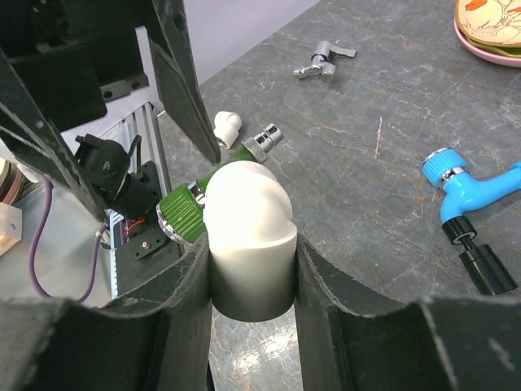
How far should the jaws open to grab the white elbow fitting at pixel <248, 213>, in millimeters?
Just about 32 millimeters.
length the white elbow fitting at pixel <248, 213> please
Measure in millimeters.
67 millimeters end to end.
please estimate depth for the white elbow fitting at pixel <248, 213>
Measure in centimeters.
Roughly 11.3 centimeters from the viewpoint.
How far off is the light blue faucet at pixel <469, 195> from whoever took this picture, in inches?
I'd say 11.8 inches.
